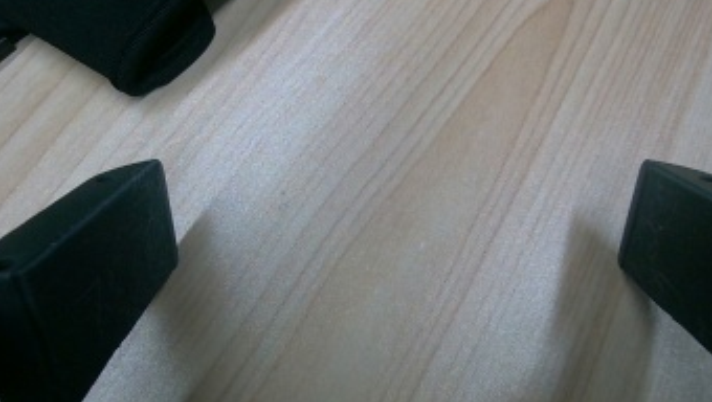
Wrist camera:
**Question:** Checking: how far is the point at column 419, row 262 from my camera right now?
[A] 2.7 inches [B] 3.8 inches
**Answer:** B

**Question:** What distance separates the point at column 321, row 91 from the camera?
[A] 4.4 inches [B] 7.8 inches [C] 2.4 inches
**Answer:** A

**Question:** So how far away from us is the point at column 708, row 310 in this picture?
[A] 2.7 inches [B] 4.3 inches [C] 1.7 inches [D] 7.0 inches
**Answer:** A

